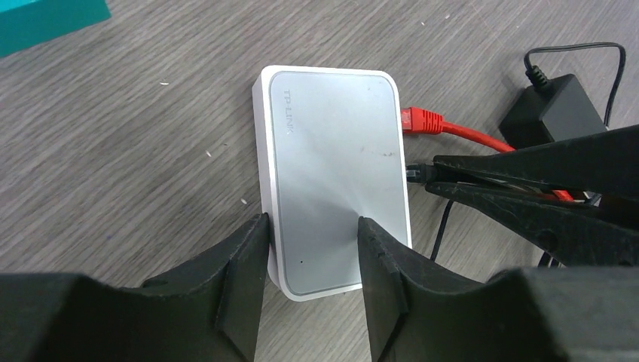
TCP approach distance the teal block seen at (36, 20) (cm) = 3.6
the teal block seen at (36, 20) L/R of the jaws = left
